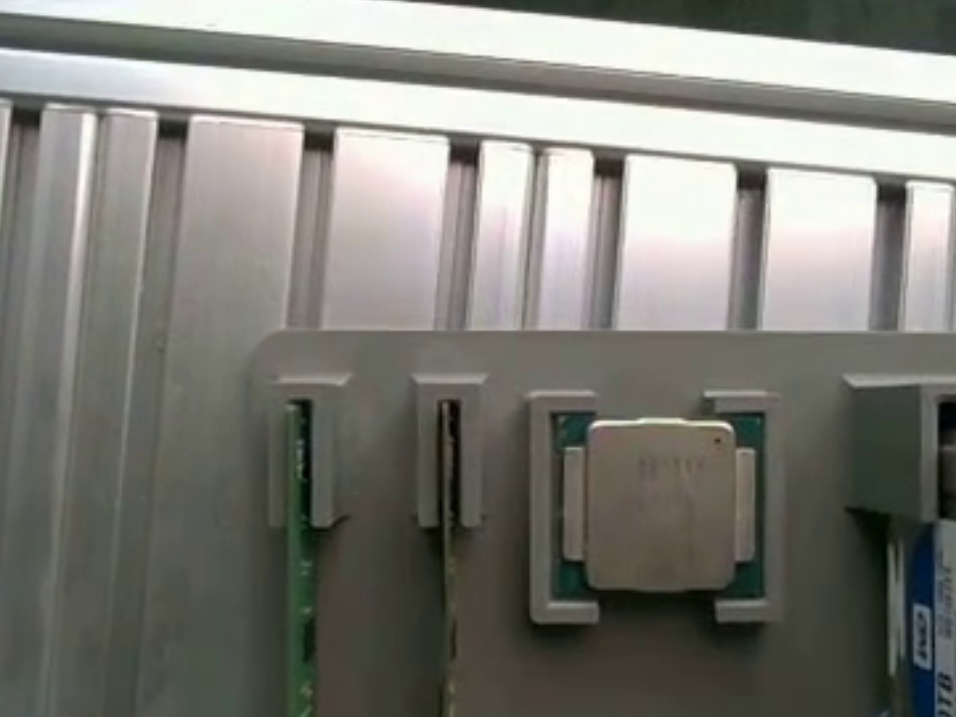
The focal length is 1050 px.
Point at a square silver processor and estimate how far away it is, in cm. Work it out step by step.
Pixel: (660, 477)
Endpoints: (662, 421), (662, 591)
Apparent size = 591 - 421 = 170 px
Real size: about 4.3 cm
Depth = focal length * real size / apparent size = 1050 * 4.3 / 170 = 26.6 cm
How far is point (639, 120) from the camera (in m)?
0.29
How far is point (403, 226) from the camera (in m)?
0.28
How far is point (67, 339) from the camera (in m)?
0.28
